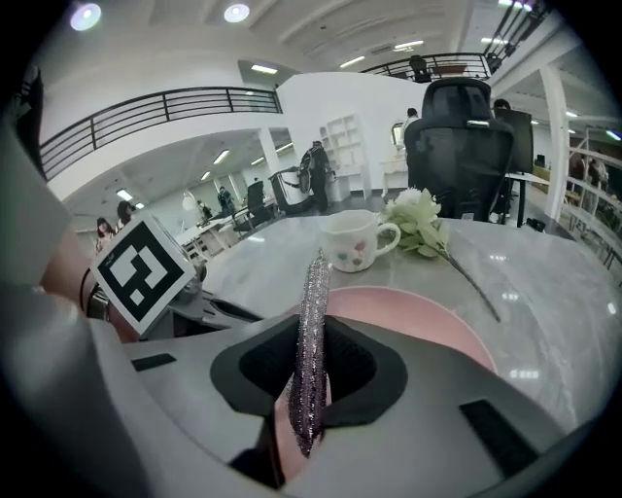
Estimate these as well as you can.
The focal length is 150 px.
Is the surface at (434, 285) set back farther from the camera than the surface at (412, 242)? No
Now find how far the surface at (204, 170) is from the surface at (357, 155). 435 cm
Next, the distance between the surface at (358, 127) and the surface at (434, 285). 373 cm
